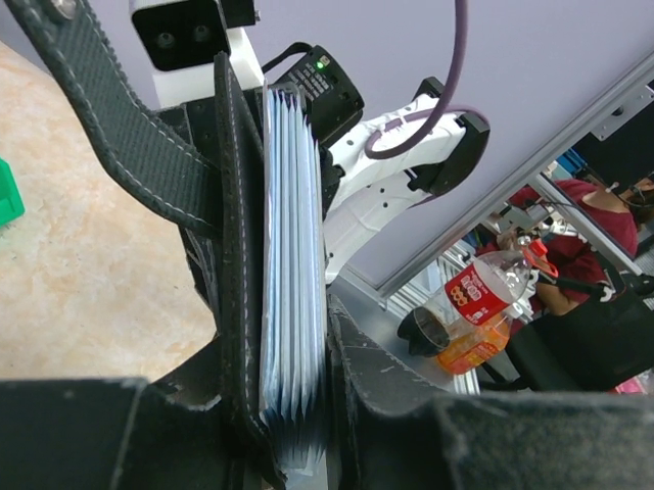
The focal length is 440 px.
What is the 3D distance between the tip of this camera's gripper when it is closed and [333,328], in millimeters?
39

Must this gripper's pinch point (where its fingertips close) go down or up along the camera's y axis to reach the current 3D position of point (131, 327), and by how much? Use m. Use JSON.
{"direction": "down", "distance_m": 0.089}

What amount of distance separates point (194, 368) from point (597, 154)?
1053 mm

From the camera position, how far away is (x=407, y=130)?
1.494 ft

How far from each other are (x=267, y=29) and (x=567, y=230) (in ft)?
2.808

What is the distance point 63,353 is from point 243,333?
490 millimetres

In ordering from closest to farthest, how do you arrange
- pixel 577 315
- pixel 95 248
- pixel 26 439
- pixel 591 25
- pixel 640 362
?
pixel 26 439
pixel 95 248
pixel 591 25
pixel 640 362
pixel 577 315

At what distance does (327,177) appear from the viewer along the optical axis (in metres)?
0.386

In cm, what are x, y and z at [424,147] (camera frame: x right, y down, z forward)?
(10.1, -10.3, 47.2)

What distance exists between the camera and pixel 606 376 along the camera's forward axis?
8.386 feet

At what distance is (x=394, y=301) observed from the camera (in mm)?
1058

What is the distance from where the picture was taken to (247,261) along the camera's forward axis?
0.107m

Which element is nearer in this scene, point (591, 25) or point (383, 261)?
point (591, 25)

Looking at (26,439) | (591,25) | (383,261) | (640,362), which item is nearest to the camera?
(26,439)

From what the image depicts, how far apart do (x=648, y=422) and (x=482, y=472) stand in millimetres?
13

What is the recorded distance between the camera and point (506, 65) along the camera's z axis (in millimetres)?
777

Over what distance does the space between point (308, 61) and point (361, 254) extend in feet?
2.391

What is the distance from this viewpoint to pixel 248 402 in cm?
8.7

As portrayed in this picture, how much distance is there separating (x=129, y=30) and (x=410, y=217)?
0.669 metres

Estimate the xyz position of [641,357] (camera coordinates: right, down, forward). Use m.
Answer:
(1.700, 0.614, 2.505)

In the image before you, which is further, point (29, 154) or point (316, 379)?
point (29, 154)

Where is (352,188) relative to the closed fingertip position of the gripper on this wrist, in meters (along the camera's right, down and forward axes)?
(0.034, -0.074, 0.278)

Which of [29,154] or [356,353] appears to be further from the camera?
[29,154]

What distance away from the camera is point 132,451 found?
4.0cm

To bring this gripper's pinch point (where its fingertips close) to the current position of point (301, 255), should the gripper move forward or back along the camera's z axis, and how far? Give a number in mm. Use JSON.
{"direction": "back", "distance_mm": 33}

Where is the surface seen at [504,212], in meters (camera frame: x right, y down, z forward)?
(0.413, -0.075, 1.065)

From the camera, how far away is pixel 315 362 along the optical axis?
0.105 metres
